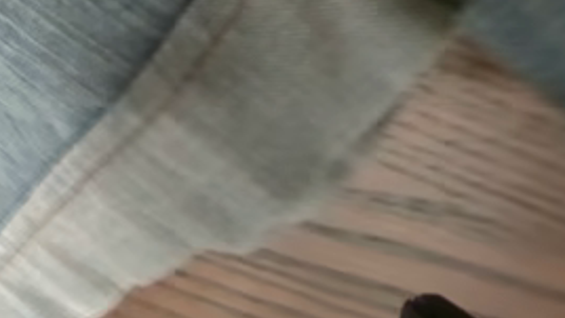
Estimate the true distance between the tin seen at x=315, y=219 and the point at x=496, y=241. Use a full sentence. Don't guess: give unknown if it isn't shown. unknown
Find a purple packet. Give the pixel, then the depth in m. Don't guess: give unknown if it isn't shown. unknown
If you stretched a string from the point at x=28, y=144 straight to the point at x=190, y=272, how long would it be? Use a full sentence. The point at x=28, y=144 and the point at x=190, y=272 sit about 0.049m from each other.
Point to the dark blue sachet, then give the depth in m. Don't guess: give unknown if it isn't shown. unknown
